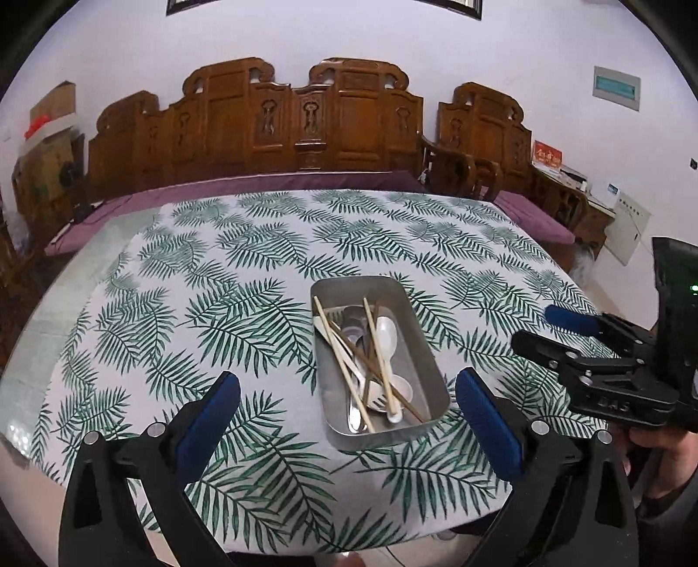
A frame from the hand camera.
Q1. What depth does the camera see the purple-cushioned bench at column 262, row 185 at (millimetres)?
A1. 1082 mm

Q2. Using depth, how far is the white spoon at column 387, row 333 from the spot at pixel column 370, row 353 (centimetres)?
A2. 4.4 cm

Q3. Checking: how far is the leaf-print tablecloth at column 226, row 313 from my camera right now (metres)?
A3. 0.363 m

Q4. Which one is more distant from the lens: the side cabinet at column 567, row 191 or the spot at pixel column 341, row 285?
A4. the side cabinet at column 567, row 191

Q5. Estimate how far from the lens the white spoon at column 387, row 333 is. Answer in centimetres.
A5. 33.6 cm

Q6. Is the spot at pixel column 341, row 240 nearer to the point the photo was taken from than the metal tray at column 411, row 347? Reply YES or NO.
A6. NO

